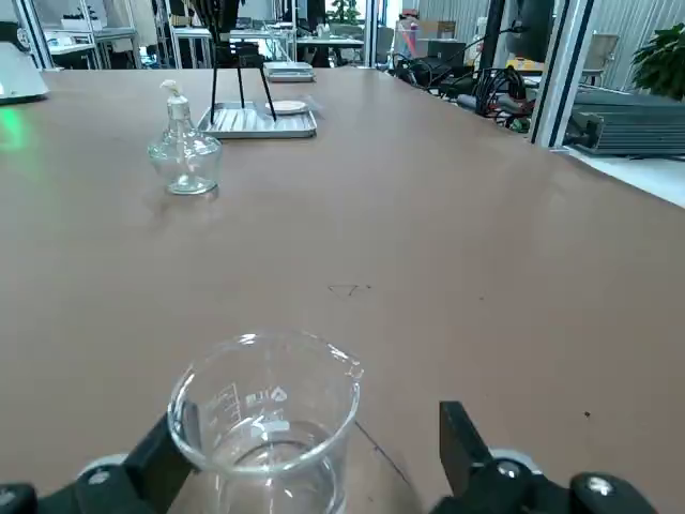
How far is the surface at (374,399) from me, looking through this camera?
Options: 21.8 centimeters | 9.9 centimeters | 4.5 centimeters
21.8 centimeters
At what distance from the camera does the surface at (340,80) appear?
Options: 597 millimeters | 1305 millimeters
1305 millimeters
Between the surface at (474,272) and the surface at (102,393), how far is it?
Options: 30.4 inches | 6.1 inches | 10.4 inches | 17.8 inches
10.4 inches
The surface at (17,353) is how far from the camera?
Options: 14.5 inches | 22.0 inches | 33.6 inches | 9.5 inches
9.5 inches
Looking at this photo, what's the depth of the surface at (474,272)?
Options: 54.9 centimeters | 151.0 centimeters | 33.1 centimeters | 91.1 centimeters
33.1 centimeters
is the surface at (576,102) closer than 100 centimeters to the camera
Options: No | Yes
Yes
